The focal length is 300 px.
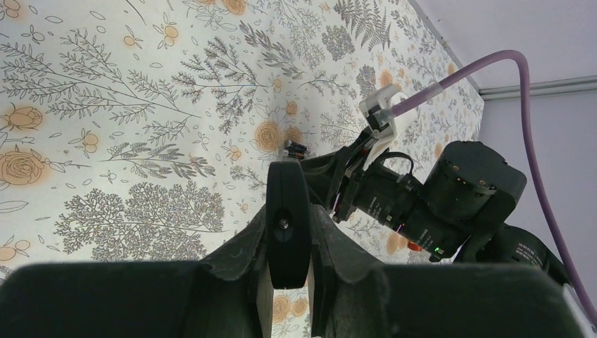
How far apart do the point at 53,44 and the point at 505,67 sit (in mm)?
935

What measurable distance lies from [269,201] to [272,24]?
0.35m

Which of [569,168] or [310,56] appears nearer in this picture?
[310,56]

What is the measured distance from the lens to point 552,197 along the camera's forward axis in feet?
2.48

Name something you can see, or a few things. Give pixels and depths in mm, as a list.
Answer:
- remote (296, 148): 414 mm

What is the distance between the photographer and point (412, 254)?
0.67 meters

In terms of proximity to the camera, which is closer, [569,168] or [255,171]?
[255,171]

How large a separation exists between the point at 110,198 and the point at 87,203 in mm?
18

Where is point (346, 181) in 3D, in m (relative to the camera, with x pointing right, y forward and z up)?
(0.049, 0.318, -0.010)

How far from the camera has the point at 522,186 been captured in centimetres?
24.5

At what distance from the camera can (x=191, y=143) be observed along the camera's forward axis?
323 millimetres

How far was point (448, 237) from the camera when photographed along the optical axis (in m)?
0.29

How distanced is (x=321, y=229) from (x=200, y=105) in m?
0.27

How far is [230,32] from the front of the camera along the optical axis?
0.34 metres

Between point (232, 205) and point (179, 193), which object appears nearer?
point (179, 193)

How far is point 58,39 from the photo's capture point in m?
0.24

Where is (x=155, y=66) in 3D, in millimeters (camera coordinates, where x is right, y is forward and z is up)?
(-141, 295, 104)

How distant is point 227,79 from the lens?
1.138 ft
